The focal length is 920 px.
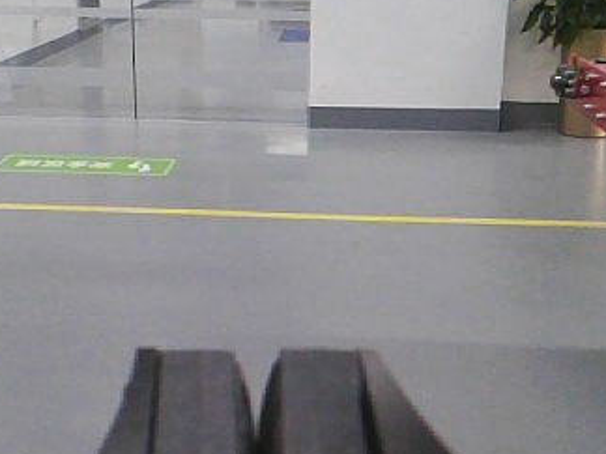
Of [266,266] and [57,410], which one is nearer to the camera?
[57,410]

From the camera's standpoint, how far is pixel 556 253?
2.906 metres

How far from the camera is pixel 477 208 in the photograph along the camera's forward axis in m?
3.320

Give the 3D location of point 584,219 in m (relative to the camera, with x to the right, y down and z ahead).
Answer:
(0.965, -0.028, 3.229)

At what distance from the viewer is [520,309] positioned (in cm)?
248.5

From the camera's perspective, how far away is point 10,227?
3.019 meters

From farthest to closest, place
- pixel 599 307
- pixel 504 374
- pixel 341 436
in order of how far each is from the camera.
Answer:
pixel 599 307, pixel 504 374, pixel 341 436

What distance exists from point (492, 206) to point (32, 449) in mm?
2028

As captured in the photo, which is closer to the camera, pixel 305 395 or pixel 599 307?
pixel 305 395

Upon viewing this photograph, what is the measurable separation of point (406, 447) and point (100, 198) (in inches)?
131.62

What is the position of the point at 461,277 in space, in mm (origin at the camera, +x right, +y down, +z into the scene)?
(454, 144, 2689)

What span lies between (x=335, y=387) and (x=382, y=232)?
2.969 metres

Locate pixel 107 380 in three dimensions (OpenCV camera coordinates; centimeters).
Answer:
(-43.5, 34.2, 206.5)

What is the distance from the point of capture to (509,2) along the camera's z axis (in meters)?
4.468

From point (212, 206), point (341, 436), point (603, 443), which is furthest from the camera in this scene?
point (212, 206)

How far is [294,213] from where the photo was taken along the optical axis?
3211 millimetres

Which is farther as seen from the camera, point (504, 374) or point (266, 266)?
point (266, 266)

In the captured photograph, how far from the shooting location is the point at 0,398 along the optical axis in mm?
1972

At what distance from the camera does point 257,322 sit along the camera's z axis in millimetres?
2370

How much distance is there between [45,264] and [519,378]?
140.0cm

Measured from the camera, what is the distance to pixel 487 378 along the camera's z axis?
212.4 centimetres

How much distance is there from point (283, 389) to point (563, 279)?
8.900 feet

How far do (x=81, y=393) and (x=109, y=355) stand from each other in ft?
0.597
